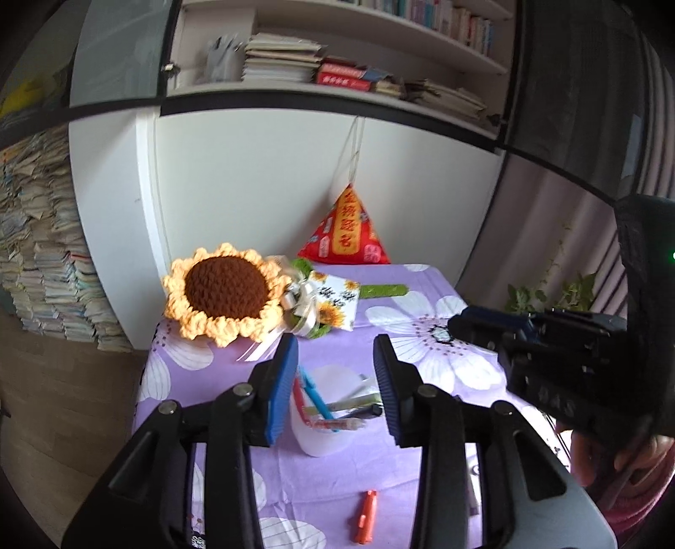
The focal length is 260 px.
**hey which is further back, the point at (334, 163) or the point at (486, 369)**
The point at (334, 163).

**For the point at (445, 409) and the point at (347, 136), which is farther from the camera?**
The point at (347, 136).

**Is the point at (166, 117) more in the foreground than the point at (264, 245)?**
Yes.

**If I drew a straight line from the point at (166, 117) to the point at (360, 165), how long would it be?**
52.1 centimeters.

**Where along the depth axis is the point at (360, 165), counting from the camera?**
64.1 centimeters.

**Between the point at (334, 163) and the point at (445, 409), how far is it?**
64.5 centimeters.

